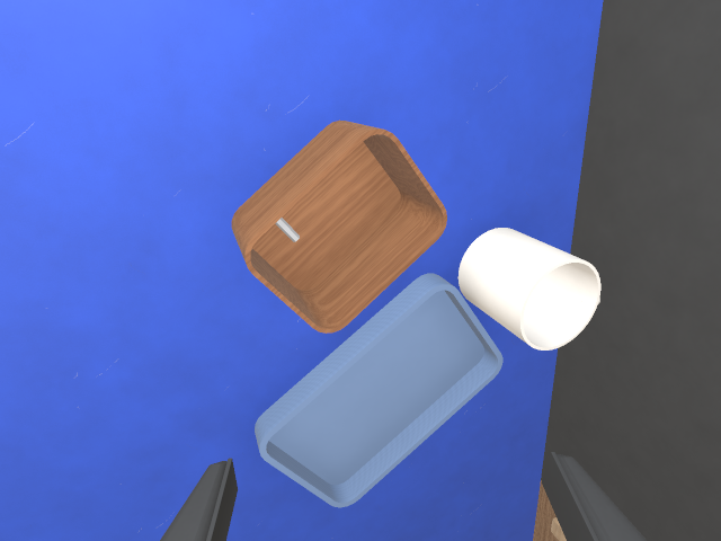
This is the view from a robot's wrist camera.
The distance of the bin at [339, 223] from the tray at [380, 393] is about 0.201 m.
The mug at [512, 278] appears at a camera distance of 0.397 m.
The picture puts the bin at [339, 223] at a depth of 0.393 m.
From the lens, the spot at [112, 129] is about 0.308 m away.
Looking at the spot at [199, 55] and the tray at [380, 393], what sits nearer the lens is the spot at [199, 55].
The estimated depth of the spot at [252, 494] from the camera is 0.474 m.
